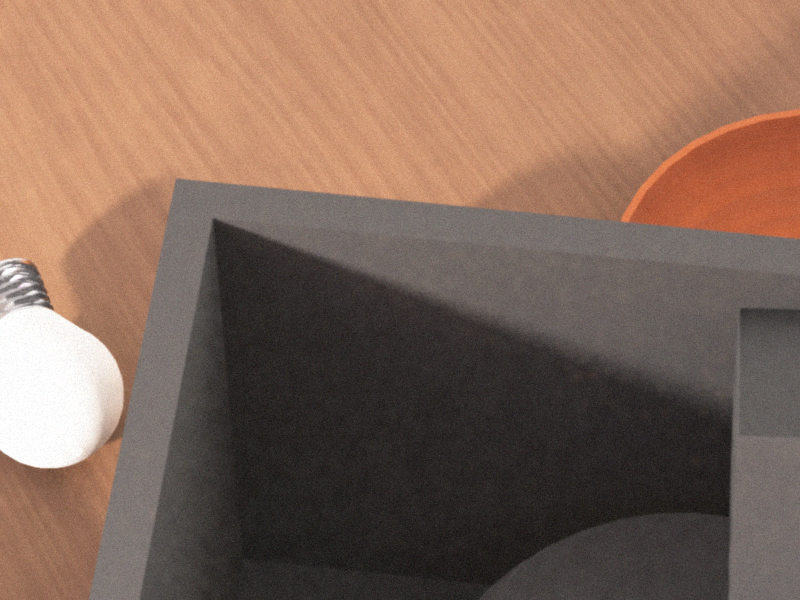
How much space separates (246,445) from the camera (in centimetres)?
73.8

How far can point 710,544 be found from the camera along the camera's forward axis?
70.3cm

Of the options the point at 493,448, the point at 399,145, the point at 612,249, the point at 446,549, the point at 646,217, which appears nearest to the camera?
the point at 612,249

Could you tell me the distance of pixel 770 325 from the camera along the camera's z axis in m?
0.629

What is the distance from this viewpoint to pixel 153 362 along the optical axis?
0.601 meters

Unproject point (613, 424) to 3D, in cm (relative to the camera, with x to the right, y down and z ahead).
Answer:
(7.0, 4.1, 70.1)

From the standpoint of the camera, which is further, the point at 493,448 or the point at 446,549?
the point at 446,549

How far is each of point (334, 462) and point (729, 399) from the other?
14.3 centimetres

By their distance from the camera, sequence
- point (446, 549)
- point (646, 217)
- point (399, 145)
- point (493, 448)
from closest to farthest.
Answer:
point (493, 448), point (446, 549), point (646, 217), point (399, 145)

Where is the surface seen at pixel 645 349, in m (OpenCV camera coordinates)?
(0.076, 0.015, 0.662)

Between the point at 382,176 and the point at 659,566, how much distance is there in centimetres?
26.5

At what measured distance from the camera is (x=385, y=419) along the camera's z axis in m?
0.713

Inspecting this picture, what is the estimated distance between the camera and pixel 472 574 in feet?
2.623

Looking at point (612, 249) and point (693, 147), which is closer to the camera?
point (612, 249)

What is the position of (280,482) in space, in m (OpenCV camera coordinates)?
(-0.042, 0.064, 0.757)

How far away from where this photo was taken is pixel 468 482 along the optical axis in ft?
2.436

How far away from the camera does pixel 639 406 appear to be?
690 millimetres

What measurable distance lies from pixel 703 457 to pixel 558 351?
76mm

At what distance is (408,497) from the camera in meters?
0.756

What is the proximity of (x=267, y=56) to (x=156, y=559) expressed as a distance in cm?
40.9

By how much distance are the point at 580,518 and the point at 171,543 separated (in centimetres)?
19.4

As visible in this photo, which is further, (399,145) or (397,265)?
(399,145)

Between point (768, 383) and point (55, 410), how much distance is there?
300 millimetres
